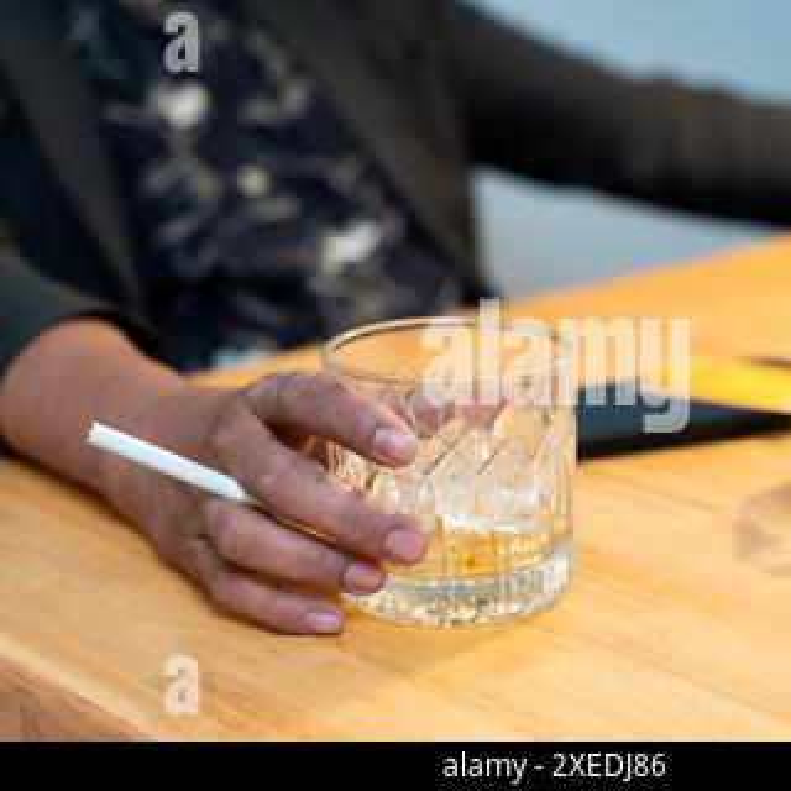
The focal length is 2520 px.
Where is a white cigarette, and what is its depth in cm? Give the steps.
Position in the image: (166, 463)
Opposite edges: (90, 431), (253, 500)
Apparent size = √((253 − 90)² + (500 − 431)²) = 177 px
Physical size ≈ 6.7 cm
Distance from the camera = focal length × physical size ÷ apparent size = 2520 × 6.7 ÷ 177 = 95.4 cm
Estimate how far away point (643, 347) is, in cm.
127.9
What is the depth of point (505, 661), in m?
0.921
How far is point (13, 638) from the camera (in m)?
0.949
